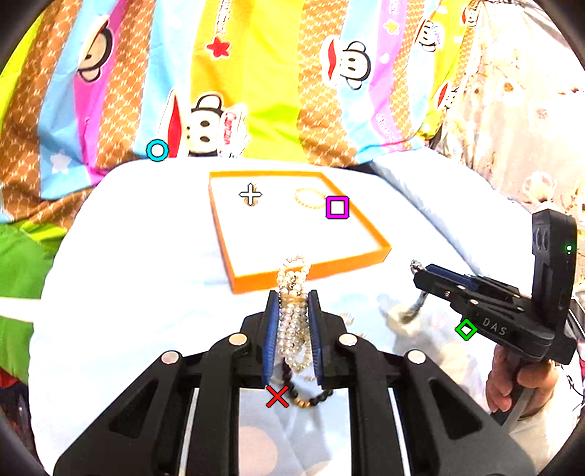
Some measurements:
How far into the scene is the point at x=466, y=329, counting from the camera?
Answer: 23.4 cm
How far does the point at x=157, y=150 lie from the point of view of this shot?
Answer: 39.5 cm
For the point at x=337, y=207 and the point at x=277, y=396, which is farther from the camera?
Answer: the point at x=337, y=207
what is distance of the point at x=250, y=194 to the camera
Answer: 33.8 cm
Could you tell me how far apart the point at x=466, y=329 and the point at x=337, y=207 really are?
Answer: 29.4 cm
